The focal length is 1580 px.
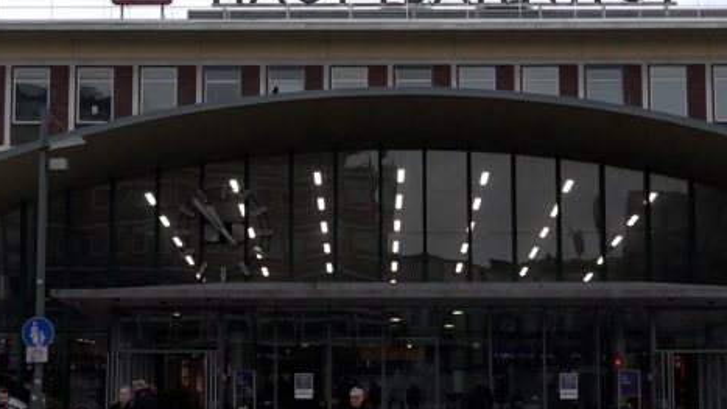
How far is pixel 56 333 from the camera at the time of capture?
4140 centimetres

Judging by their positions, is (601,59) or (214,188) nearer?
(214,188)

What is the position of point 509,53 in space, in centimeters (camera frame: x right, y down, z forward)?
(489, -505, 5260)

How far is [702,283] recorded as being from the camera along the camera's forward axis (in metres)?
39.3

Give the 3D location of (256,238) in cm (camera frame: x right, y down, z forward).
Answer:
(-268, 85, 3933)

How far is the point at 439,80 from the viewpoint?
5268 cm

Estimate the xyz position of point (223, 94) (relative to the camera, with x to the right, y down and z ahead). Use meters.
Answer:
(-4.67, -3.69, 52.47)

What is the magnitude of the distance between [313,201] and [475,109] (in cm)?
513

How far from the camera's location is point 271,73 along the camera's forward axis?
5271cm

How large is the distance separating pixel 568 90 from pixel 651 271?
1439 cm

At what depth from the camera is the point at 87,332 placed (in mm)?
41436

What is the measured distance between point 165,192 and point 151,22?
1405 centimetres

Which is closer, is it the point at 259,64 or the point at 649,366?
the point at 649,366

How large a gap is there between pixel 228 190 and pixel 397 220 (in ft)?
14.3

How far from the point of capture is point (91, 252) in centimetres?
4023

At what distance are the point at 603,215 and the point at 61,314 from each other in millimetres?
14296

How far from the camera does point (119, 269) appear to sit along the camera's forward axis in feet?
131

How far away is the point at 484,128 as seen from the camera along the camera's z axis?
37949mm

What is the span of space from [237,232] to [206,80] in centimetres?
1415

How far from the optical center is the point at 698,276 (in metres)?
39.4

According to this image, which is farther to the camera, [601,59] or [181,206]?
[601,59]
